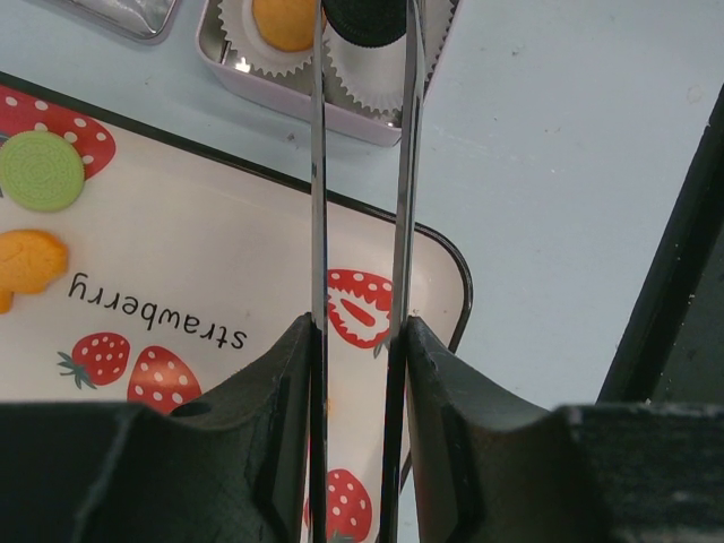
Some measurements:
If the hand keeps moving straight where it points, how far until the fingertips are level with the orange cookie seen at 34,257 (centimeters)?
8.0 centimeters.
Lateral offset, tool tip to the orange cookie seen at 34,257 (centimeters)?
Left 18.0 centimeters.
